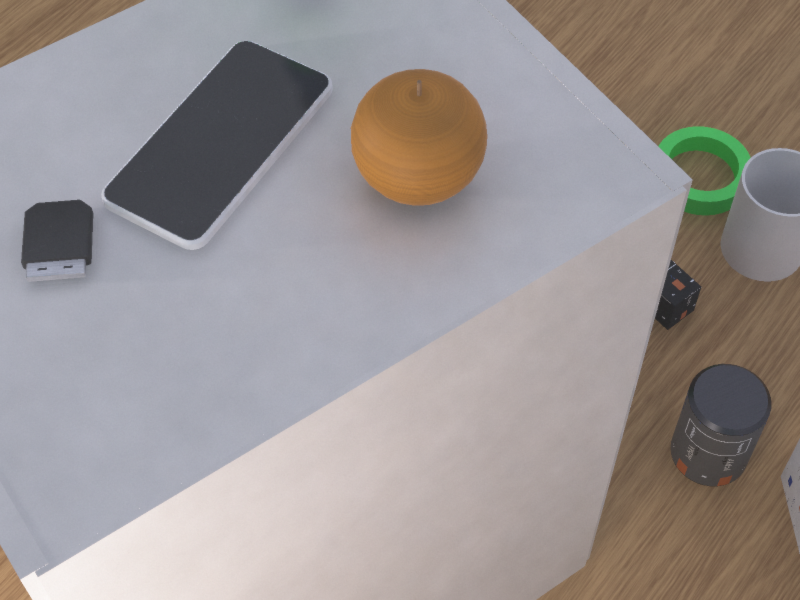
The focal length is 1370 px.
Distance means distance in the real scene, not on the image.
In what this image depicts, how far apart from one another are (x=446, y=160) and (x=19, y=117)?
0.272m

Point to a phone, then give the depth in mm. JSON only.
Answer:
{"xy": [217, 144], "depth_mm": 804}

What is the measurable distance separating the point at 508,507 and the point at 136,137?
1.291 ft

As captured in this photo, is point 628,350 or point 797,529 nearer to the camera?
point 628,350

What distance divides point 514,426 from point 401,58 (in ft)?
0.817

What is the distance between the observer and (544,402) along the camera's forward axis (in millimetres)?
900

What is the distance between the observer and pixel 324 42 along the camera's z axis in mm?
860

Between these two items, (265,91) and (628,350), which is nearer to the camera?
(265,91)

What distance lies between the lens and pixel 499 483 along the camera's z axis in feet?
3.148

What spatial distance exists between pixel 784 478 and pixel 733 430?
0.120 metres

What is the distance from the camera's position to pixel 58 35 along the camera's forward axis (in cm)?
163.1

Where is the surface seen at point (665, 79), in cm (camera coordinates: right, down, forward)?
(30.7, -25.5, 158.6)

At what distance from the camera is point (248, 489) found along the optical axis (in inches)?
28.81

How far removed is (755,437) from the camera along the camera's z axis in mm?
1228

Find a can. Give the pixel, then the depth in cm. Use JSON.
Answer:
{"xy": [720, 424], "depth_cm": 121.1}

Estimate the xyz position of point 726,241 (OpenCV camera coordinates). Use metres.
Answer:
(0.341, -0.061, 1.430)

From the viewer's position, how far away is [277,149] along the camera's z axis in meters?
0.802

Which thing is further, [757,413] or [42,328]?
[757,413]

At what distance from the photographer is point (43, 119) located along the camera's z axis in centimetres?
82.6
